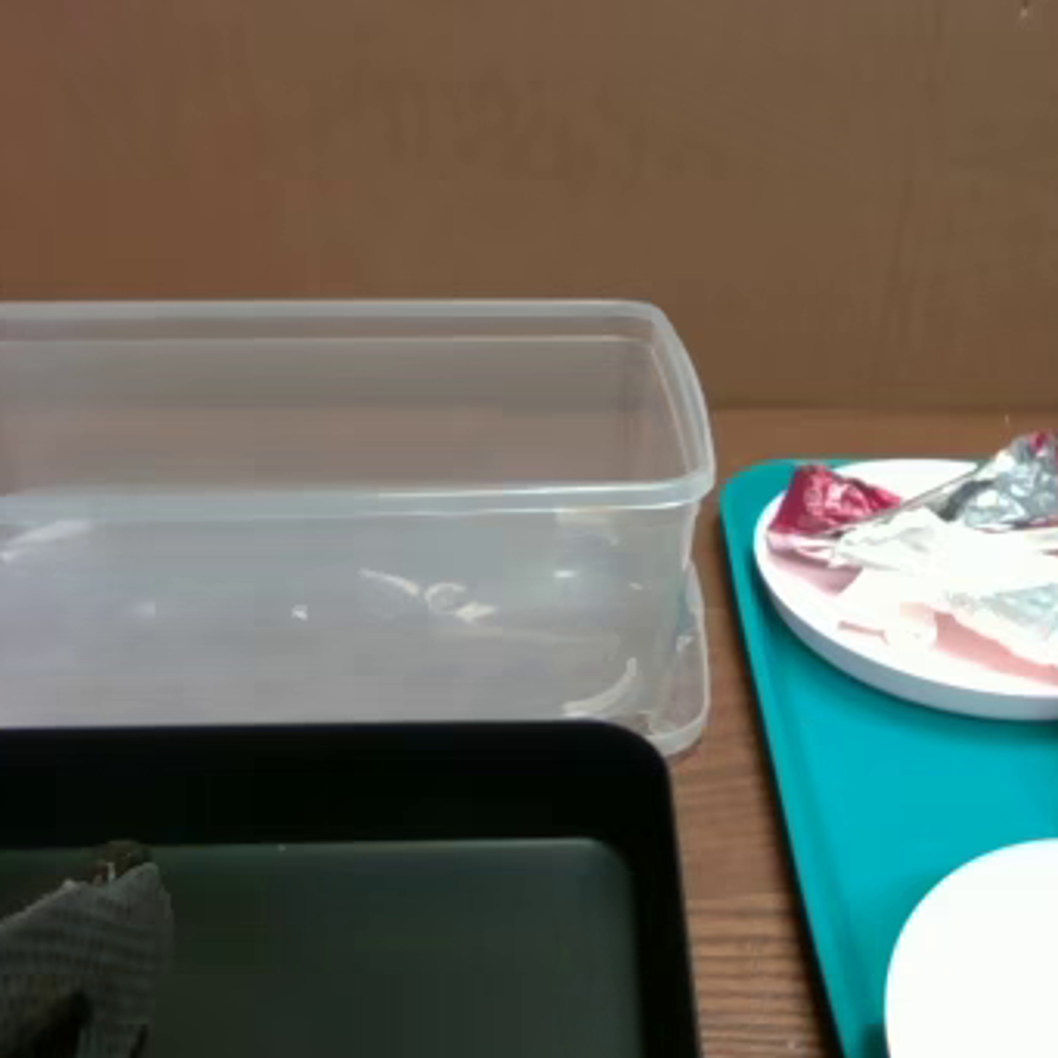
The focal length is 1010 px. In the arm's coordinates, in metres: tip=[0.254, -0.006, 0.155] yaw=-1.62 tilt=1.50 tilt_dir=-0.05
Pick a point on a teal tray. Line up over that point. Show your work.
Teal tray: at (916, 786)
Spot straight below the gripper: below the picture
Gap right in the picture ≈ 0.095 m
Gap up in the picture ≈ 0.187 m
Picture right, in the arm's axes = (cos(yaw), sin(yaw)) = (cos(-1.62), sin(-1.62)) = (-0.049, -0.999)
Picture up, in the arm's axes = (-sin(yaw), cos(yaw)) = (0.999, -0.049)
Move = gap right · picture right + gap up · picture up = 0.095 · (-0.049, -0.999) + 0.187 · (0.999, -0.049) = (0.182, -0.104) m
New position = tip + move = (0.254, -0.006) + (0.182, -0.104) = (0.436, -0.110) m
Length of the move = √(0.182² + (-0.104)²) = 0.210 m
Lined up before moving (within 0.02 m)? 0.210 ≥ 0.02, so no
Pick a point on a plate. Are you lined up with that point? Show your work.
Plate: at (966, 677)
Spot straight below the gripper: below the picture
Gap right in the picture ≈ 0.116 m
Gap up in the picture ≈ 0.220 m
Picture right, in the arm's axes = (cos(yaw), sin(yaw)) = (cos(-1.62), sin(-1.62)) = (-0.049, -0.999)
Picture up, in the arm's axes = (-sin(yaw), cos(yaw)) = (0.999, -0.049)
Move = gap right · picture right + gap up · picture up = 0.116 · (-0.049, -0.999) + 0.220 · (0.999, -0.049) = (0.214, -0.127) m
New position = tip + move = (0.254, -0.006) + (0.214, -0.127) = (0.468, -0.133) m
Length of the move = √(0.214² + (-0.127)²) = 0.249 m
Lined up (within 0.02 m)? 0.249 ≥ 0.02, so no
